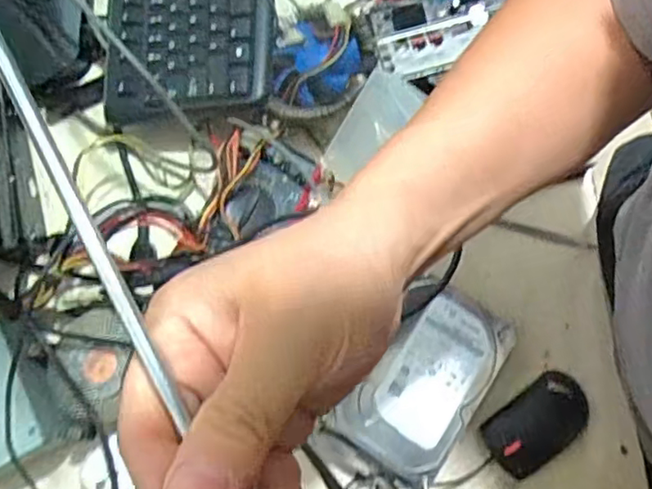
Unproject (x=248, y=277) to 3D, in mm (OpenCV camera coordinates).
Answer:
(-24, 10, 193)

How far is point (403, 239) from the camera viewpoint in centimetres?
22.5

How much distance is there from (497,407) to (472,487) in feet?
0.224

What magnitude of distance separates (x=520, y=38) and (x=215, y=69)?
0.305m

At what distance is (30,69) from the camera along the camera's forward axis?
54.7 centimetres

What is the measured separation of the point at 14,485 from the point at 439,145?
47.7cm

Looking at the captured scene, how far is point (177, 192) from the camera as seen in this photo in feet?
1.838

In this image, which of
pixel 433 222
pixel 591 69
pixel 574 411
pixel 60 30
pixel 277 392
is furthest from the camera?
pixel 60 30

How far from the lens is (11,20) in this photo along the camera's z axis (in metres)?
0.523

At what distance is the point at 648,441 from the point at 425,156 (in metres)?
0.409

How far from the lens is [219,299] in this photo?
0.631 ft

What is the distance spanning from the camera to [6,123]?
51.1 cm

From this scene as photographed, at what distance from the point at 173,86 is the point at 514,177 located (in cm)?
34.8

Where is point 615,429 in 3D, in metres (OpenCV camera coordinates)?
(0.253, 0.162, 0.516)

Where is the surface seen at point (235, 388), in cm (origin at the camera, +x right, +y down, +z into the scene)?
(-2.5, 4.1, 17.7)

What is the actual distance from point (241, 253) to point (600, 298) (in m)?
0.429

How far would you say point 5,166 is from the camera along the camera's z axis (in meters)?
0.505

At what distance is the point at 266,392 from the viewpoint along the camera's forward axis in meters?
0.179

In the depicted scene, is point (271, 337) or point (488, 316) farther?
point (488, 316)

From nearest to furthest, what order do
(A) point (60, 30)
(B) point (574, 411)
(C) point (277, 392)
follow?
(C) point (277, 392) → (B) point (574, 411) → (A) point (60, 30)

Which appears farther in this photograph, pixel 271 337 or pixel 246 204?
pixel 246 204

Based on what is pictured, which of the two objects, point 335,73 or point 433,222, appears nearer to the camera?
point 433,222

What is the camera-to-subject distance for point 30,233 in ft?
1.745
